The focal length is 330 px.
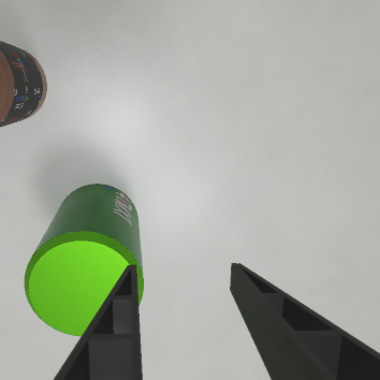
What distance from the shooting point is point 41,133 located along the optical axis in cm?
26.7

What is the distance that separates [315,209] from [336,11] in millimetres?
167

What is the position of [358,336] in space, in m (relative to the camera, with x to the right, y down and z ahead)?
(0.169, 0.151, 0.387)

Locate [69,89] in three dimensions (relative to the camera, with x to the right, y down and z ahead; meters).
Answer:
(-0.100, -0.084, 0.261)

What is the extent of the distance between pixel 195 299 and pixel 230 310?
38mm

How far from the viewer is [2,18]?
0.24 m

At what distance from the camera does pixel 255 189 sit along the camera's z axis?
1.041 ft

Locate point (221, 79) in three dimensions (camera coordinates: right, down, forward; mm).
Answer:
(24, -92, 282)

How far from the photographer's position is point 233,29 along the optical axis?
272 millimetres

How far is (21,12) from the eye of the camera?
237mm

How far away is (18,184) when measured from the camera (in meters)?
0.28

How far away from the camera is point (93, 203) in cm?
23.5

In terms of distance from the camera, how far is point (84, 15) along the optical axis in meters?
0.25

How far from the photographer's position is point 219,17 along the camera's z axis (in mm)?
268
